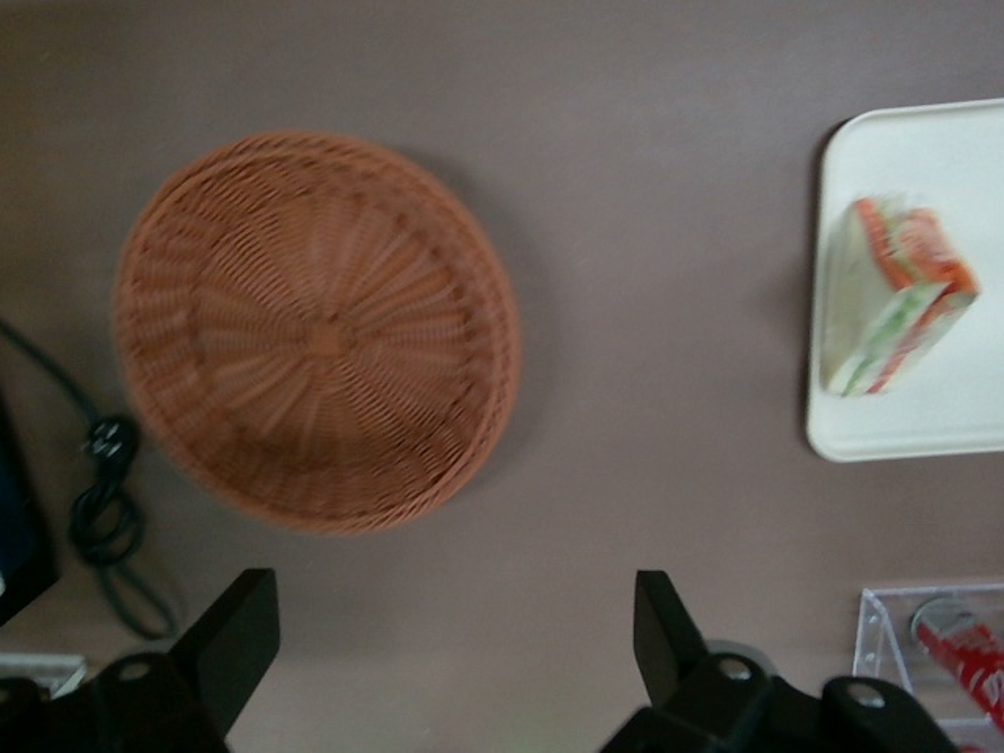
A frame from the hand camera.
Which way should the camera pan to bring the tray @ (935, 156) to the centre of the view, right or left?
right
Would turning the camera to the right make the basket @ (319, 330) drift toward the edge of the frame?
yes
